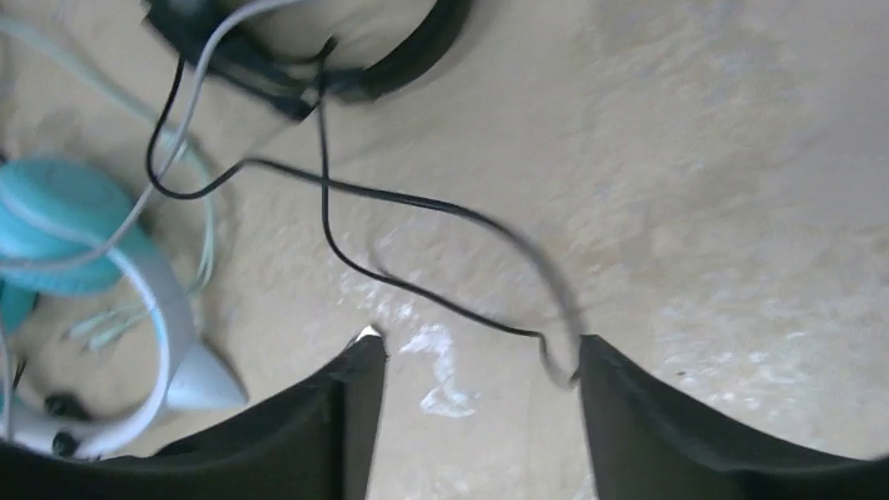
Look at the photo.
Counting pixel rows from the top of the image, which of the black headset at column 187, row 10 or the headphones at column 40, row 211 has the higher row index?
1: the black headset
2: the headphones

2: the headphones

Would a gripper moving from the black headset at column 187, row 10 to the headphones at column 40, row 211 need to go leftward in the frame?
1: no
2: yes

2: yes

Putting the black headset at column 187, row 10 and the headphones at column 40, row 211 in a lunchbox without changing their sideways order in the image, on which side does the headphones at column 40, row 211 end up: left or right?
1: right
2: left

2: left

